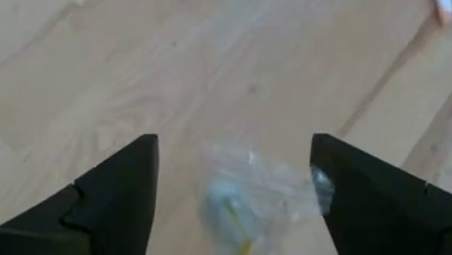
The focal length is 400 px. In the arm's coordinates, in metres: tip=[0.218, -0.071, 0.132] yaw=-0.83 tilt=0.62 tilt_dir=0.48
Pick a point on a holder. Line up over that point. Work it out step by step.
Holder: at (249, 203)
Spot straight below the gripper: (171, 165)
Error right in the picture ~ 0.049 m
Error up in the picture ~ -0.023 m
Picture right, in the arm's axes = (cos(yaw), sin(yaw)) = (cos(-0.83), sin(-0.83)) = (0.675, -0.738)
Picture up, in the arm's axes = (-sin(yaw), cos(yaw)) = (0.738, 0.675)
Move = error right * picture right + error up * picture up = 0.049 * (0.675, -0.738) + (-0.023) * (0.738, 0.675) = (0.016, -0.052) m
Goal = tip + move = (0.218, -0.071) + (0.016, -0.052) = (0.234, -0.123) m
Distance to move = sqrt(0.016**2 + (-0.052)**2) = 0.054 m
Already lined up (within 0.02 m)? 0.054 >= 0.02, so no
